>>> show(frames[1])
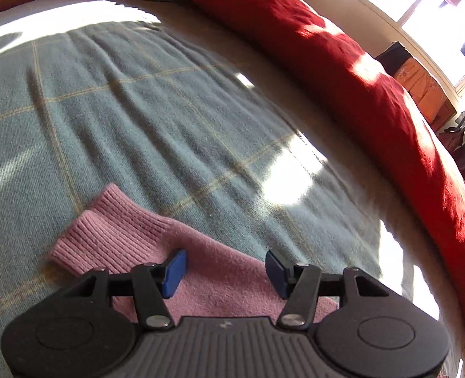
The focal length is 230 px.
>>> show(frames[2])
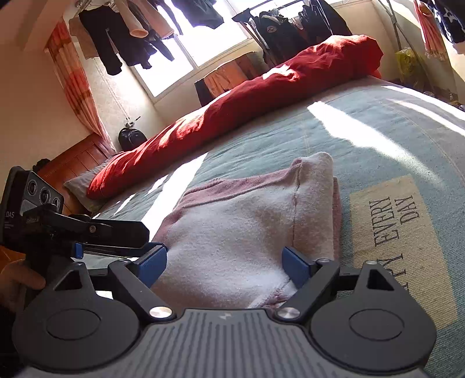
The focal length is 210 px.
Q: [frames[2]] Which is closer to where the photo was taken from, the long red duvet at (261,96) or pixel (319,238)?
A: Pixel (319,238) sits closer.
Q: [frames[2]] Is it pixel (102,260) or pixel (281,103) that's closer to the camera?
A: Pixel (102,260) is the nearer one.
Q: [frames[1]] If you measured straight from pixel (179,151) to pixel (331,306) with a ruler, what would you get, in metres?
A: Estimated: 0.192 m.
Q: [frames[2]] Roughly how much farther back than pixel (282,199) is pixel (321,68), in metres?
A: Approximately 0.405 m.
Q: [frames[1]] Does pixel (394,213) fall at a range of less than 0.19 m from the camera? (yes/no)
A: no
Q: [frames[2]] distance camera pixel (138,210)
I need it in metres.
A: Depth: 0.604 m.
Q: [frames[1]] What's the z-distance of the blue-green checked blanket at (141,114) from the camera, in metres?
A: 0.202 m, roughly.
